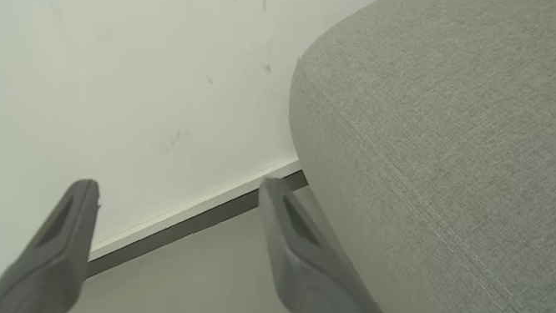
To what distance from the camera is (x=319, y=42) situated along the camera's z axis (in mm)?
488

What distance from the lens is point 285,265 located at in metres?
0.091

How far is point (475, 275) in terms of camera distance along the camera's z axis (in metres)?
0.242

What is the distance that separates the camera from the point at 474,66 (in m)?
0.323

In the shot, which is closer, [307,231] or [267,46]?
[307,231]

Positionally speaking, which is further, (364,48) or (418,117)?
(364,48)

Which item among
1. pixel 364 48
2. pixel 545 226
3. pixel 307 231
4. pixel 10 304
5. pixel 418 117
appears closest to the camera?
pixel 10 304

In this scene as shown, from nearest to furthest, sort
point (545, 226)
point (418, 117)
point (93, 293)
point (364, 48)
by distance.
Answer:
point (545, 226) → point (418, 117) → point (364, 48) → point (93, 293)

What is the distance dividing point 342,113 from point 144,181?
17.05 inches

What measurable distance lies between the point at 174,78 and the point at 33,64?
0.209 m

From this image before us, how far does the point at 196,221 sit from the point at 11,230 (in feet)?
1.164

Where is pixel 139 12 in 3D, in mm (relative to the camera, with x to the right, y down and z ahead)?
(-192, -203, 554)

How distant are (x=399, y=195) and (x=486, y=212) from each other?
0.202 ft

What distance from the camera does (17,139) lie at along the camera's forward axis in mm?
597

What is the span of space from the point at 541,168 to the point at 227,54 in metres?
0.457

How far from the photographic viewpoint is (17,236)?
27.17 inches

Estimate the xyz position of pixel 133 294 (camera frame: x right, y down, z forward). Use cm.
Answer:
(-27.0, 26.1, 72.1)

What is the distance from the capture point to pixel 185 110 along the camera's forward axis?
2.124 ft

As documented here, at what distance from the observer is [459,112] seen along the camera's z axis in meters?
0.303

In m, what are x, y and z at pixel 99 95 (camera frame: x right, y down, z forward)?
(-0.274, -0.096, 0.598)

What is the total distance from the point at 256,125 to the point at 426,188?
0.432 m

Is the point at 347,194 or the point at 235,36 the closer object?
the point at 347,194

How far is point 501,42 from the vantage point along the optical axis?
328mm
